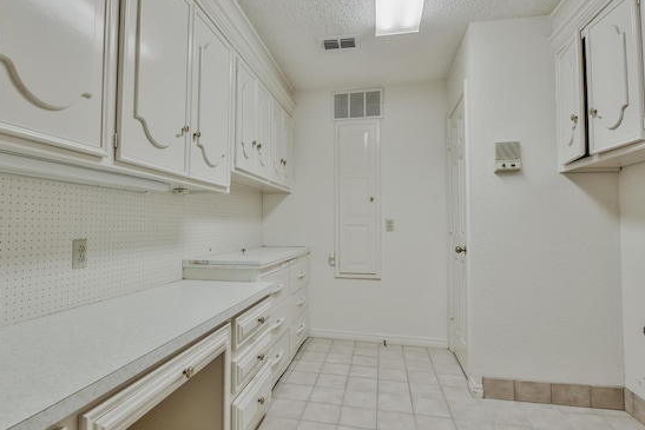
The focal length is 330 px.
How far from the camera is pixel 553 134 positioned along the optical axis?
222 cm

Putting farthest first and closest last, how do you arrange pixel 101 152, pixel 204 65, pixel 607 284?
pixel 607 284, pixel 204 65, pixel 101 152

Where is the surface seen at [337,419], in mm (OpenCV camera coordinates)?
(84, 1196, 1935)

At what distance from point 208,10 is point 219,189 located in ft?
3.08

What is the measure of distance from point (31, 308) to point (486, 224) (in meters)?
2.44

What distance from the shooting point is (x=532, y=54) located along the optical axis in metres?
2.25

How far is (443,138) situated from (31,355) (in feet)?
10.6

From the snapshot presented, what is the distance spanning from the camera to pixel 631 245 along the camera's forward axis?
2.06 meters

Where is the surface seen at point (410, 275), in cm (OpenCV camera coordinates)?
(84, 58, 322)

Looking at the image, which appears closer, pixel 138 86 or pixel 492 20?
pixel 138 86

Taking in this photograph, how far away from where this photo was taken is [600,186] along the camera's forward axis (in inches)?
85.2

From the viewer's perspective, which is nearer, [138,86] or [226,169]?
[138,86]

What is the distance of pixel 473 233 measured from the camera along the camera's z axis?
2.29 meters

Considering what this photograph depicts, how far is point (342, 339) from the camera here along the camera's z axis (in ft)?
10.7

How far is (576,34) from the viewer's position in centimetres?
198

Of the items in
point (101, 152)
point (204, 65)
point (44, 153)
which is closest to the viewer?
point (44, 153)

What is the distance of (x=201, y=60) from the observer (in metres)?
1.59

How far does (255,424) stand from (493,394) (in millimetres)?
1546

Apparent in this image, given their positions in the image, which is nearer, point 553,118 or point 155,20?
point 155,20

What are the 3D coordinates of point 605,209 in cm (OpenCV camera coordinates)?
(177, -4, 216)

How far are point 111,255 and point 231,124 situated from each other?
3.29 ft

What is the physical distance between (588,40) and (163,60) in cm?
224

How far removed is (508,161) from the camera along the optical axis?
2.21m
